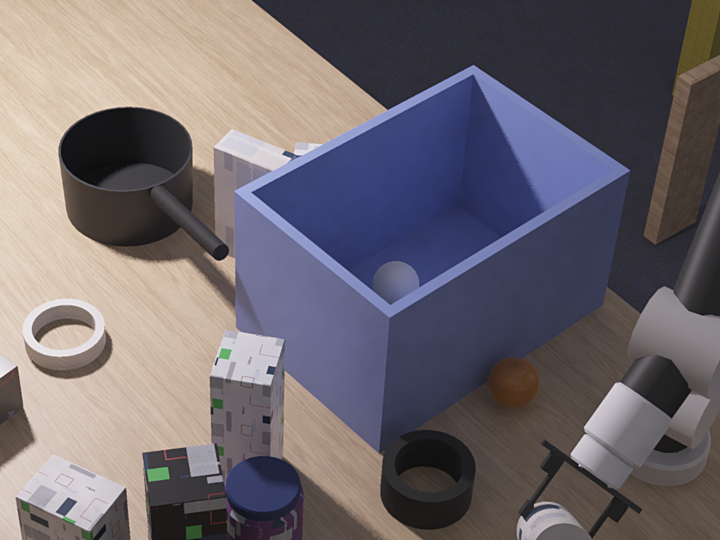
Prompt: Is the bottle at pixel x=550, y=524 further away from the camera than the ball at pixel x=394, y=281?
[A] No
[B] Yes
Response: A

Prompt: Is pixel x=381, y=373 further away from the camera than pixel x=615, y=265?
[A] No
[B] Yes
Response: A

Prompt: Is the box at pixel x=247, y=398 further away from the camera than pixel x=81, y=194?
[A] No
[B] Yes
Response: A

